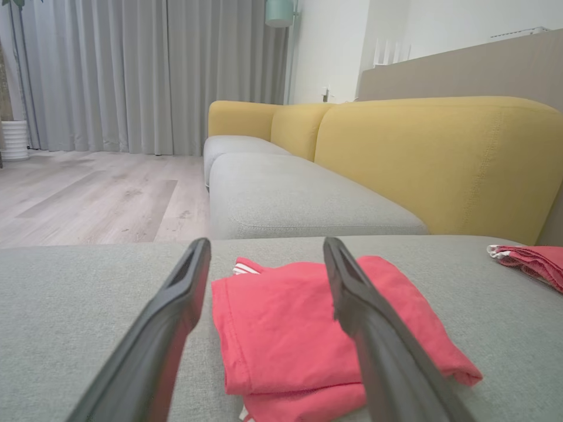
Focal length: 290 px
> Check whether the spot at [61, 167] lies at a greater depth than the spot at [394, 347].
Yep.
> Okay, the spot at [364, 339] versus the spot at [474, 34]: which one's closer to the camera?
The spot at [364, 339].
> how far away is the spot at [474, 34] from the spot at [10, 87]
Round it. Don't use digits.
Three hundred ninety-nine centimetres.
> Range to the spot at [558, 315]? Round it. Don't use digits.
Thirty-four centimetres.
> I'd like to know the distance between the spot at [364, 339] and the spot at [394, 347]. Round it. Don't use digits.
One centimetre.
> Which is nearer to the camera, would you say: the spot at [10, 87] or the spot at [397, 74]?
The spot at [397, 74].
